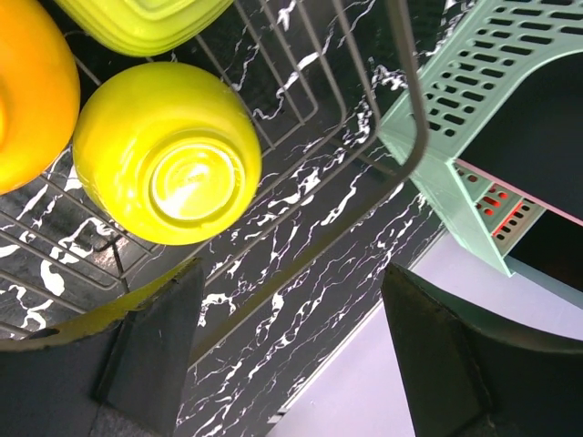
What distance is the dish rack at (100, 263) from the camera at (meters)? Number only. 0.271
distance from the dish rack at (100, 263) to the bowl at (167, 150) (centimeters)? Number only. 14.3
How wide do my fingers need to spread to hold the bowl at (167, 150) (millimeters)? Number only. 98
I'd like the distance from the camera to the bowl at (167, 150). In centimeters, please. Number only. 17.8
